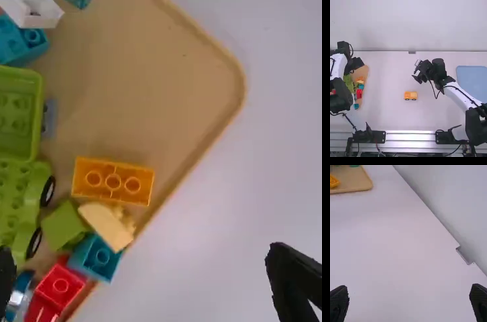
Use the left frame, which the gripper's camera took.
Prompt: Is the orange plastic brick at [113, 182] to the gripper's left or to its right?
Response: left

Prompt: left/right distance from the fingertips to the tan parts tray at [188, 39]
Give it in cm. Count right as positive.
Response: 4.1

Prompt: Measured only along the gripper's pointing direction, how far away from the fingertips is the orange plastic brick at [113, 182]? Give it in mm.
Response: 119

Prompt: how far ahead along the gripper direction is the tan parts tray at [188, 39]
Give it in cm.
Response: 17.6

